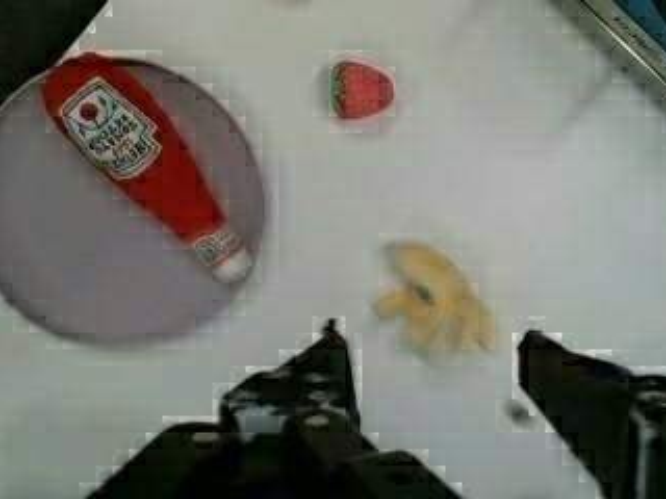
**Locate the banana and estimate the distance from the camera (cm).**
(436, 302), 58.2 cm

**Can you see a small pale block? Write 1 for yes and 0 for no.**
0

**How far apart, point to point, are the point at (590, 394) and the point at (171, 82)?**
The real-world distance between the point at (590, 394) and the point at (171, 82) is approximately 47.2 cm.

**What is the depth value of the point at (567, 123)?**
From the lens, the point at (567, 123) is about 58.6 cm away.

